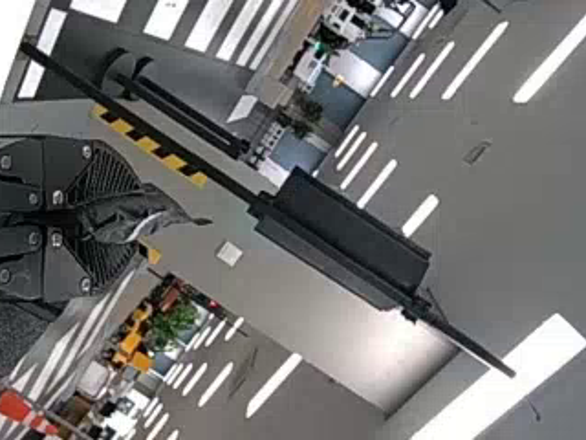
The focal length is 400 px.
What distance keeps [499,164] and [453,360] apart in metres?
1.839

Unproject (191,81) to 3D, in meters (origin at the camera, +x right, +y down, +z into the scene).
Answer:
(-0.933, -1.271, 3.555)

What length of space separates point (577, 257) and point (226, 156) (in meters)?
2.028

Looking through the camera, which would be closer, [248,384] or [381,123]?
[248,384]

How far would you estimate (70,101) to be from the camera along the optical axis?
6.415 feet

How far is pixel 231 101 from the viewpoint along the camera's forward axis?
18.759 ft

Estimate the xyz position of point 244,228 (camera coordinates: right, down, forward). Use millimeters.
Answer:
(-293, 49, 2359)

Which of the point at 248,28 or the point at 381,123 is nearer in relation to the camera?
the point at 248,28

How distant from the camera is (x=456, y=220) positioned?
3.596m

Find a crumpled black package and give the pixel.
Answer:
(152, 209)

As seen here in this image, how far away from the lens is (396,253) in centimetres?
171.0

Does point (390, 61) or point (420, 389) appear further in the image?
point (390, 61)

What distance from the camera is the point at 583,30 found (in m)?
3.636

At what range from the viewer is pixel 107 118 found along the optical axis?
2.180 meters

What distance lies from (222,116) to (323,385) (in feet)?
12.658

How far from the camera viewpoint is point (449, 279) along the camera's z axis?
3160 millimetres

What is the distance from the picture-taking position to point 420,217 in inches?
169.69

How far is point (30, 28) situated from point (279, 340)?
6.824ft
